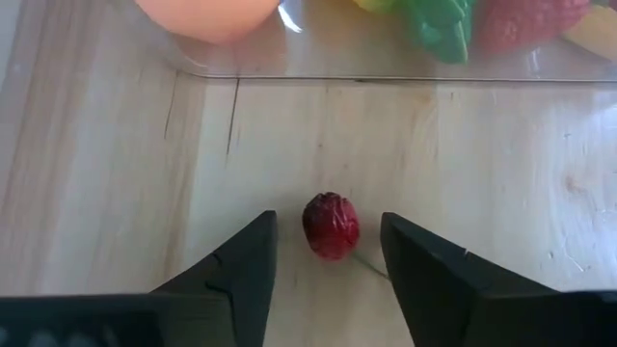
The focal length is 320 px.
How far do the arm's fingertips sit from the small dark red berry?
1.6 centimeters
